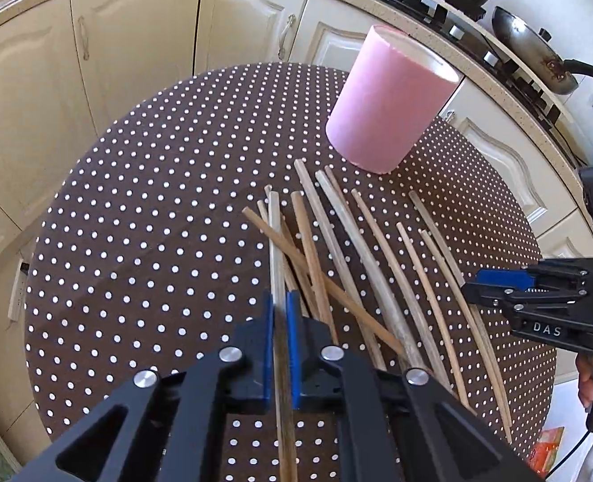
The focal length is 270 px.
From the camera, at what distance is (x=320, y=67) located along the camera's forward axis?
31.1cm

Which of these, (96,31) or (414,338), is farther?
(96,31)

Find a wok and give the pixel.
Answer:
(532, 52)

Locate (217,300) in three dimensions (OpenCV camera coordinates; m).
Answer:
(-0.048, 0.037, 0.160)

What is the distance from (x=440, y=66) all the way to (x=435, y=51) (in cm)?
35.8

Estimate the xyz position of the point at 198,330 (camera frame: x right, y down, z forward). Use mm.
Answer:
(-57, 54, 149)

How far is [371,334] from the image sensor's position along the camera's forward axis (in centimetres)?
16.4

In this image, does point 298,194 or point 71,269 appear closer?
point 71,269

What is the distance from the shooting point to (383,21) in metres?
0.415

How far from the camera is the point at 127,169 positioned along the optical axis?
176 mm

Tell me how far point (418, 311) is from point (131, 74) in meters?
0.932

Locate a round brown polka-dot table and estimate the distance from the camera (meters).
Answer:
[140, 244], 0.158 meters

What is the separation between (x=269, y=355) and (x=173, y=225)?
4.91 inches

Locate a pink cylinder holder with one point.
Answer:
(390, 102)

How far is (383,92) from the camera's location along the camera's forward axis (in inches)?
6.75

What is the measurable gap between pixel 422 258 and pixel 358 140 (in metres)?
0.112

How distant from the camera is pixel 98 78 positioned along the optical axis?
527 millimetres

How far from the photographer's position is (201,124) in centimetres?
21.3

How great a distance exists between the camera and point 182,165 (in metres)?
0.192

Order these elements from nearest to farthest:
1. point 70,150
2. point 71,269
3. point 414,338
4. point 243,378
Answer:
point 243,378 → point 71,269 → point 414,338 → point 70,150
